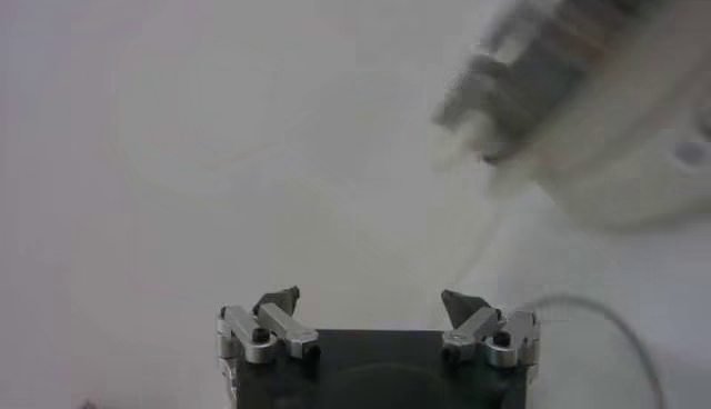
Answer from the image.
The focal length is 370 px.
**What is the true 3D distance from pixel (71, 252) to pixel (534, 193)? Round it. Tell me briefly.**
Pixel (71, 252) and pixel (534, 193) sit about 0.83 m from each other.

**From pixel (170, 79), how far is pixel (482, 233)? Round it. Tell me briefly.**
The distance of pixel (170, 79) from pixel (482, 233) is about 0.65 m.

**I'd like the distance from the camera to pixel (71, 252). Round it. Tell me briefly.**
In this image, the depth of pixel (71, 252) is roughly 0.67 m.

**Say the depth of pixel (534, 193). Round it. Tell me briefly.**
The distance from the camera to pixel (534, 193) is 0.60 m.

**Pixel (482, 233) — depth? Round it. Tell me briefly.**
The estimated depth of pixel (482, 233) from the camera is 0.67 m.

**Is the gap between the camera and pixel (250, 242) smaller than 0.4 m? (Y/N)**
N.

**Less than 0.52 m from the camera: is that where pixel (280, 57) is? (Y/N)**
N.

**Tell me the distance from the viewpoint to pixel (170, 79). Round it. Tell me briefly.**
The z-distance from the camera to pixel (170, 79) is 0.68 m.

